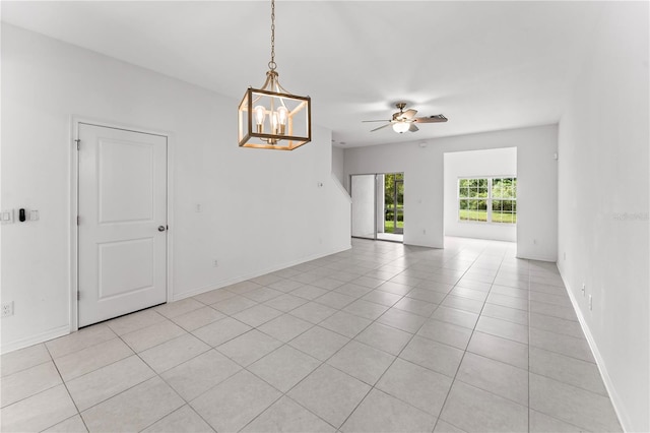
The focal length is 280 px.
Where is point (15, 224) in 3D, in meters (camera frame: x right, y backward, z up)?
(-2.75, -2.50, -0.07)

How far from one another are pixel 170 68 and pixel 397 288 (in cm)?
410

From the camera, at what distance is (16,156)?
2480mm

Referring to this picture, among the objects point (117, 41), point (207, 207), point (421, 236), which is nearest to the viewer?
point (117, 41)

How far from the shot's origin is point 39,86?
2.59 metres

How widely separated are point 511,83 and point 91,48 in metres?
4.93

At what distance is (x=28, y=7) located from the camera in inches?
89.2

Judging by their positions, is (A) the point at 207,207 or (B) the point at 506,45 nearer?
(B) the point at 506,45

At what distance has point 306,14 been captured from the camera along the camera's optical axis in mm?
2344

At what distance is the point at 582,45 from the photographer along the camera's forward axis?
9.02ft

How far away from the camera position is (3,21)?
95.4 inches

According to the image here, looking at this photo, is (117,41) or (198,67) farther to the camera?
(198,67)

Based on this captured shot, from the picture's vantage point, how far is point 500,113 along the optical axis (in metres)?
5.02

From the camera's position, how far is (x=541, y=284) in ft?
14.2

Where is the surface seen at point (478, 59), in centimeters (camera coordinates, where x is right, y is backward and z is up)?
(169, -309, 173)

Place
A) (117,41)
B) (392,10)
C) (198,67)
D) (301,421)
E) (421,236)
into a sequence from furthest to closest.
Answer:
(421,236) → (198,67) → (117,41) → (392,10) → (301,421)

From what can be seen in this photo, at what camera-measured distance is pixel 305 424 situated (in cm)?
167

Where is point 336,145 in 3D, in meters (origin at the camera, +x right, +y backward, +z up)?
(0.35, -8.39, 2.11)

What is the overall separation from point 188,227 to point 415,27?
3.45 m

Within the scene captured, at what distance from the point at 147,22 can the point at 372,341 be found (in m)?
3.50

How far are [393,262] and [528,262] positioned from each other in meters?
2.73

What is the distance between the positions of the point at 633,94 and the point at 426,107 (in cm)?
327

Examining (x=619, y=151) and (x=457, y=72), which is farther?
(x=457, y=72)
